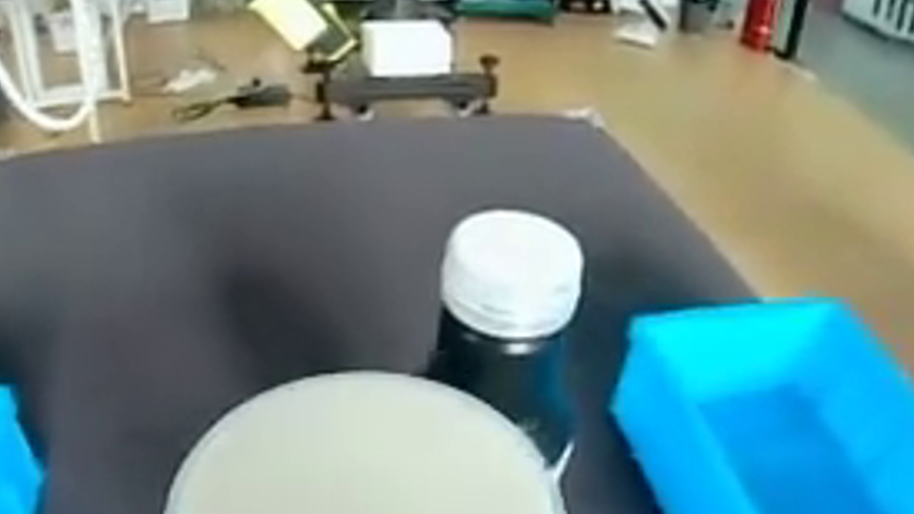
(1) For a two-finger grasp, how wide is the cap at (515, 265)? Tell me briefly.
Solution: About 39 mm.
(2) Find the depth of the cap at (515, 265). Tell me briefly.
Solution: Somewhere near 197 mm.
